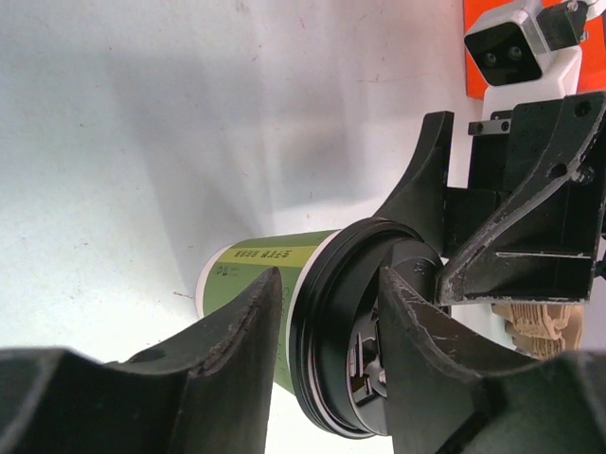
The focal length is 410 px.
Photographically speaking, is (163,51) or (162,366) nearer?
(162,366)

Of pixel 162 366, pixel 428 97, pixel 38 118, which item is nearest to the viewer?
pixel 162 366

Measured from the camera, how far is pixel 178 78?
22.1 centimetres

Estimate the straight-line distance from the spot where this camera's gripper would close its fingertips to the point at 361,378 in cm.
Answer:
3.8

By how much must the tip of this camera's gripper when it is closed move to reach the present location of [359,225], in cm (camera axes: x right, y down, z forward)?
(1.3, -1.9, 1.5)

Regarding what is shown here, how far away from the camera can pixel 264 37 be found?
0.259 m

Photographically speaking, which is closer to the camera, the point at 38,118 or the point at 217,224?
the point at 38,118

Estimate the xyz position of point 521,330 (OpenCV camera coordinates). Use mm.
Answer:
(269, 128, 481)

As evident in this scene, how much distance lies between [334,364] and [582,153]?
14.6 cm

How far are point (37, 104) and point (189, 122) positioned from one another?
0.069 metres

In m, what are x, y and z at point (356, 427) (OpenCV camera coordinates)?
(0.020, 0.074, 0.148)

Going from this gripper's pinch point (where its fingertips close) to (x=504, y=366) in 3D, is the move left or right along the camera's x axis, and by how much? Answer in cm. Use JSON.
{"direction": "right", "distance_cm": 2.5}

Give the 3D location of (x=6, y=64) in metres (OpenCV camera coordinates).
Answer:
(-0.119, -0.065, 0.171)

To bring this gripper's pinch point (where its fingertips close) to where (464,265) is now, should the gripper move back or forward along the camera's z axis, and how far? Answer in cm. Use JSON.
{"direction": "forward", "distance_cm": 2.4}

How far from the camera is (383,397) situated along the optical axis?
0.150m

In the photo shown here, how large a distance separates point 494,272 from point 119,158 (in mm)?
185

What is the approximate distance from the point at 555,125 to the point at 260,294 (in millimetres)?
183

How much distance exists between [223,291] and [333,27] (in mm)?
216

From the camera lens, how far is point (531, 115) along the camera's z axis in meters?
0.214

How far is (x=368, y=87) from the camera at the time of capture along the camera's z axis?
0.333 m

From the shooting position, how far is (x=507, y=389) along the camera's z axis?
0.136 ft

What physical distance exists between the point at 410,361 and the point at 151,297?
169 mm

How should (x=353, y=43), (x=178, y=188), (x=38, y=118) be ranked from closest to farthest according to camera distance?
(x=38, y=118)
(x=178, y=188)
(x=353, y=43)

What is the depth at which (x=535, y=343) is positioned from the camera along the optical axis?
1.710ft

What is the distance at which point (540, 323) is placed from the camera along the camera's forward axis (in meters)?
0.453

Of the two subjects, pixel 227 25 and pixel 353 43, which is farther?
pixel 353 43

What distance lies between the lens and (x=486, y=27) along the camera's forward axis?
22.5 centimetres
